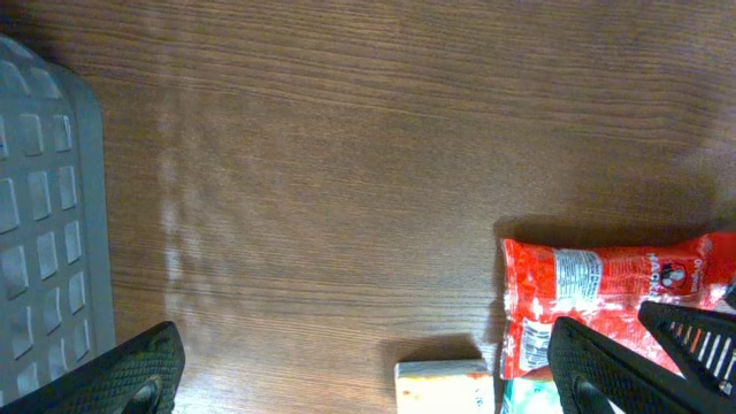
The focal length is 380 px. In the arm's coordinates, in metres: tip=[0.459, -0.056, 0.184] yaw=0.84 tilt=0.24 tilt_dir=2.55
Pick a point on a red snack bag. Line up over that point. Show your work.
Red snack bag: pixel (591, 285)
Spot straight below the gripper: (376, 199)
Gap right in the image ≈ 0.150 m
Gap up in the image ≈ -0.052 m
Image right, in the arm's axes = (cos(yaw), sin(yaw)) = (cos(0.84), sin(0.84)) = (0.667, 0.745)
Image up, in the arm's axes = (-sin(yaw), cos(yaw)) = (-0.745, 0.667)
Move = gap right · image right + gap up · image up = 0.150 · (0.667, 0.745) + (-0.052) · (-0.745, 0.667) = (0.139, 0.077) m
New position = tip + move = (0.459, -0.056) + (0.139, 0.077) = (0.598, 0.021) m
Distance to move = √(0.139² + 0.077²) = 0.159 m
Lined up already (within 0.02 m)? 0.159 ≥ 0.02, so no
